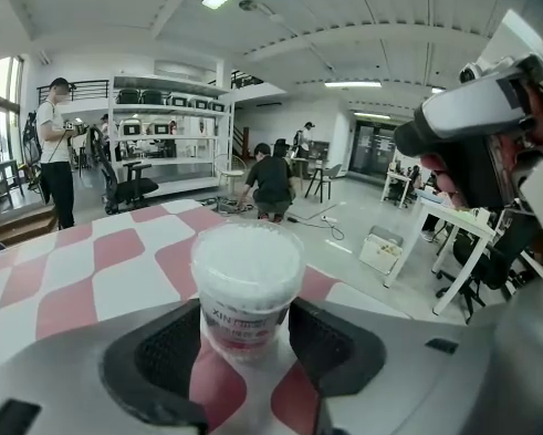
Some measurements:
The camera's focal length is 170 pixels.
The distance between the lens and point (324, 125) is 507.5 cm.
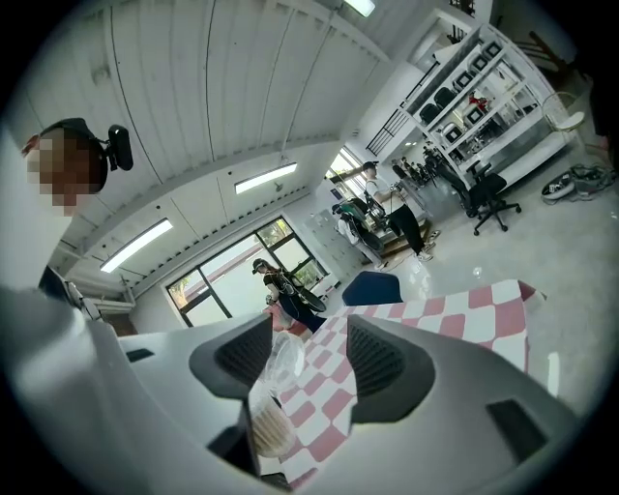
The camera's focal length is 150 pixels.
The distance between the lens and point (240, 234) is 348.4 cm.
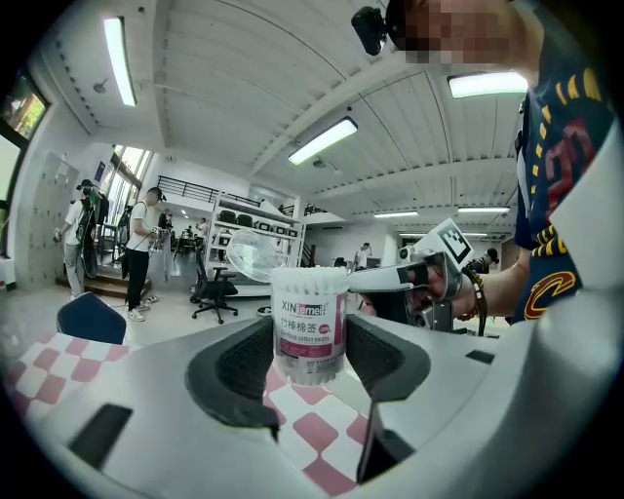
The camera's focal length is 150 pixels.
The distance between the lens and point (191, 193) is 613.8 cm.
